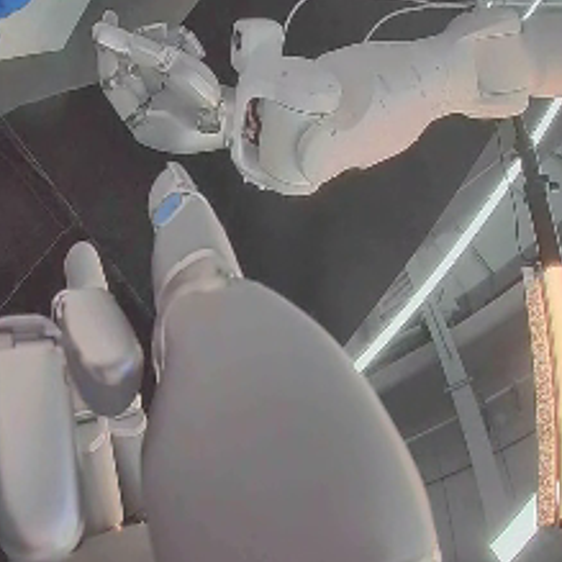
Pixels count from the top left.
I need to know if the point at (6, 204) is closer than 1 metre to the camera. Yes or no?

yes

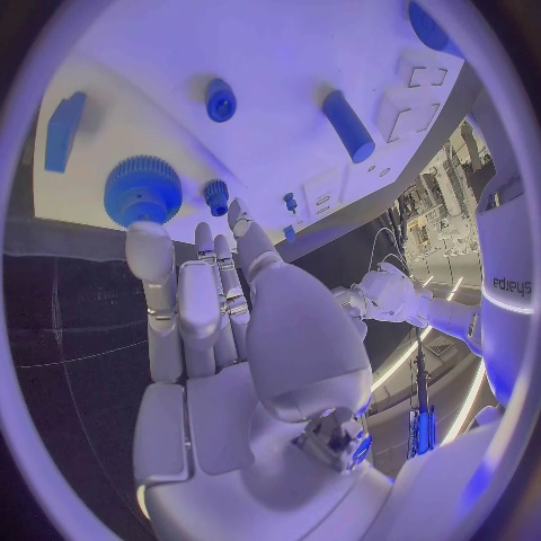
I need to know if the small blue peg near (215, 195) is closer than 0.06 metres to the camera. Yes or no?

no

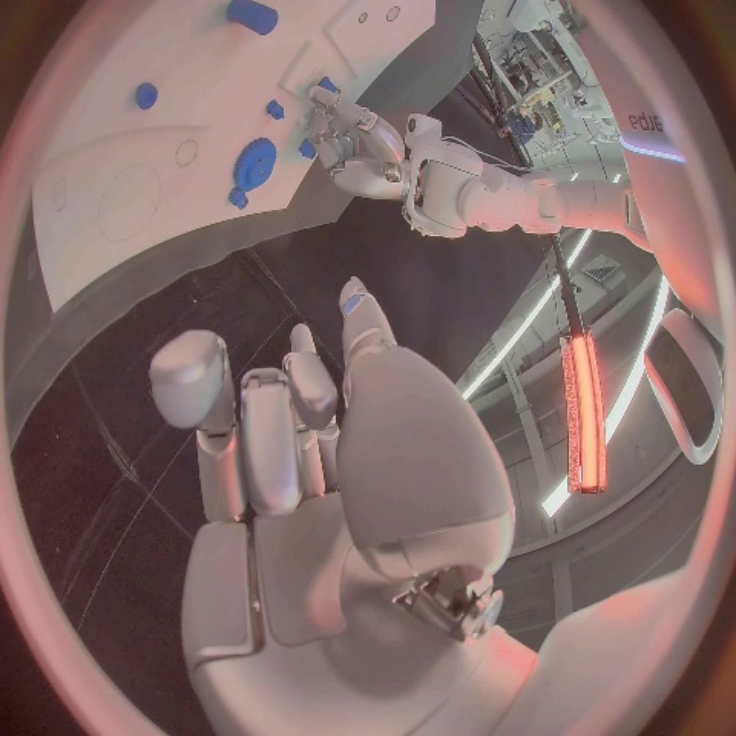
I need to know if the point at (433, 308) is closer than 0.92 metres to the camera. Yes or no?

no

